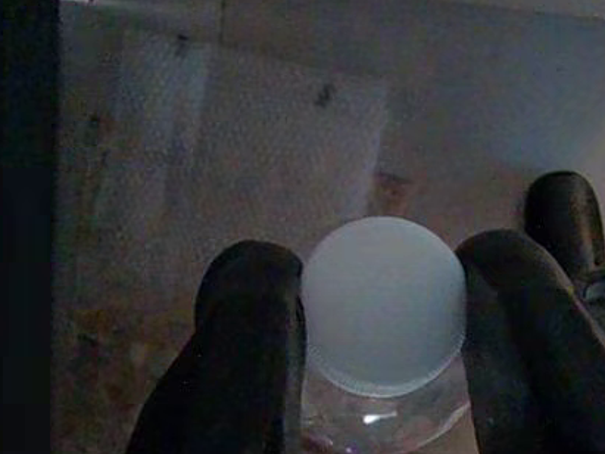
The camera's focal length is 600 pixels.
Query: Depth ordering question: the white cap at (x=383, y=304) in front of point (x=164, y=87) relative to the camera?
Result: Yes.
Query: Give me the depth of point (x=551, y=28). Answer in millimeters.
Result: Point (x=551, y=28) sits about 571 mm away.
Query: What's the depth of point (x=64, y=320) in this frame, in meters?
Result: Estimated at 0.796 m.
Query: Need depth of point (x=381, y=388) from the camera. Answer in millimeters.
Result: It's 94 mm away.
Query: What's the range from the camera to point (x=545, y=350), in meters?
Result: It's 0.069 m away.
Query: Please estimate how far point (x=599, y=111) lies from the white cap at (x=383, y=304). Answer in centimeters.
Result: The distance is about 56.8 cm.
